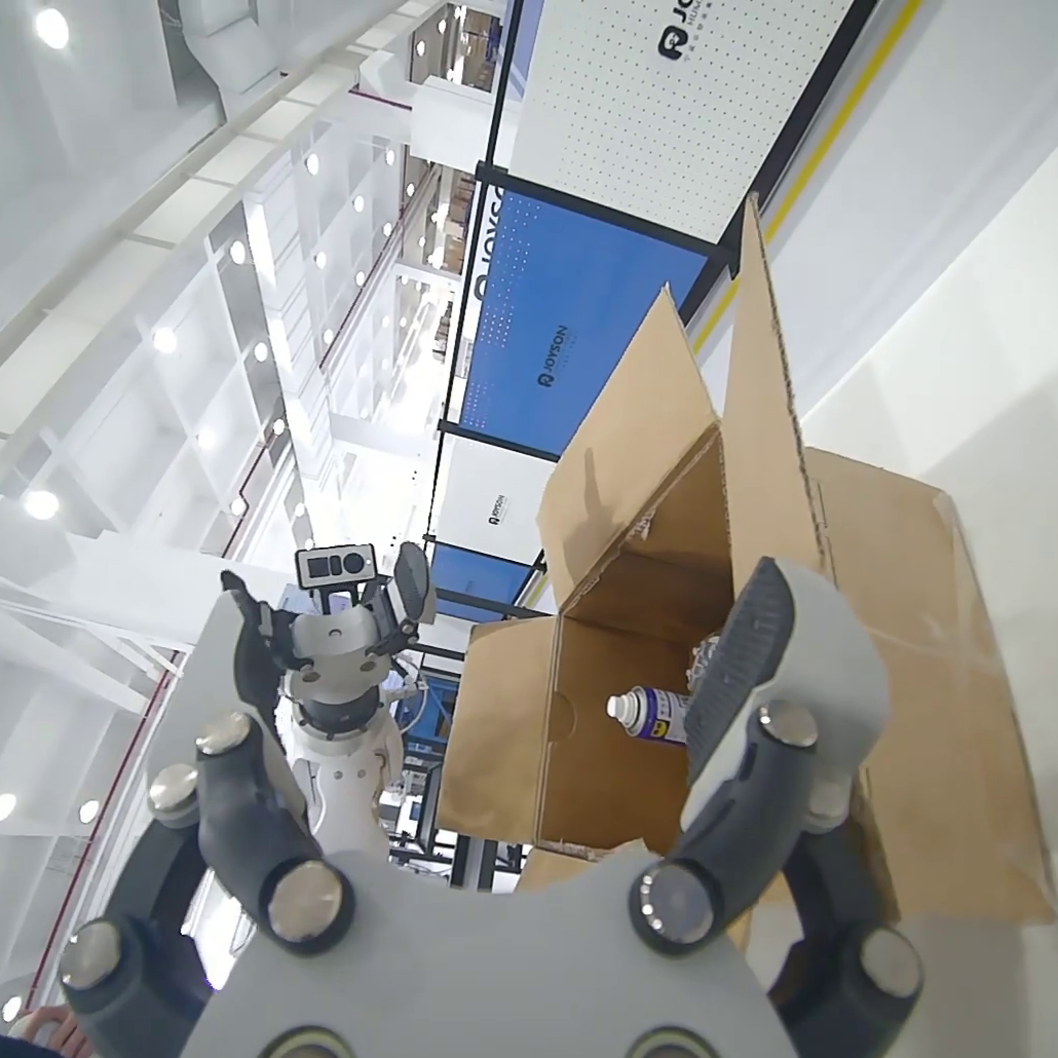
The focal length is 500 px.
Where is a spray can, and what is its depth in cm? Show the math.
Pixel: (649, 713)
Edge pixels: (644, 738), (651, 688)
Apparent size = √((651 − 644)² + (738 − 688)²) = 50 px
True size ≈ 4.0 cm
Distance = focal length × true size ÷ apparent size = 500 × 4.0 ÷ 50 = 40.0 cm
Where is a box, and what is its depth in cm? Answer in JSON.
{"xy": [664, 502], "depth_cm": 34.8}
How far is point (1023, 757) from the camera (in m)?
0.221
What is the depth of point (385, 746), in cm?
41.5
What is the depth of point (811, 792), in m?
0.075
